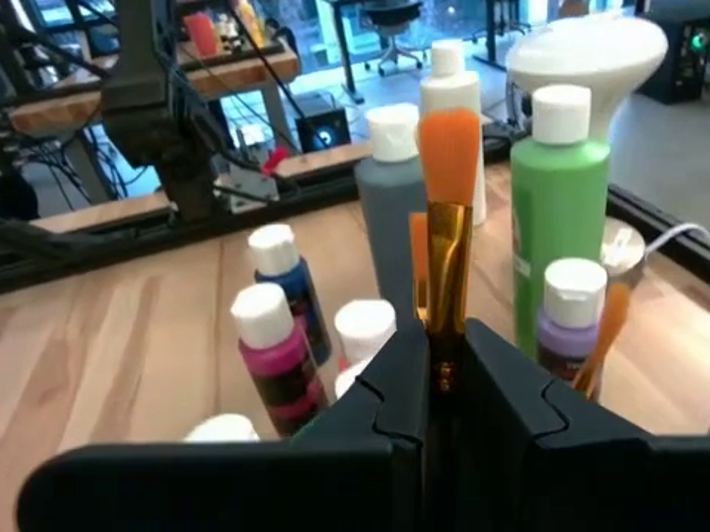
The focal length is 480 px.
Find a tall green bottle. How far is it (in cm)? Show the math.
Location: (558, 160)
Opposite edges: (512, 221), (604, 221)
Apparent size = 604 - 512 = 92 px
Real size ≈ 4.7 cm
Distance = focal length × real size / apparent size = 480 × 4.7 / 92 = 24.5 cm
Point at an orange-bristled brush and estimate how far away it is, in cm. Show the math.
Location: (448, 127)
Opposite edges: (449, 110), (449, 389)
Apparent size = 389 - 110 = 279 px
Real size ≈ 5.3 cm
Distance = focal length × real size / apparent size = 480 × 5.3 / 279 = 9.1 cm
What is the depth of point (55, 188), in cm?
152.4
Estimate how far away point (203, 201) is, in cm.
49.6
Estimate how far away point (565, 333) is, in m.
0.219
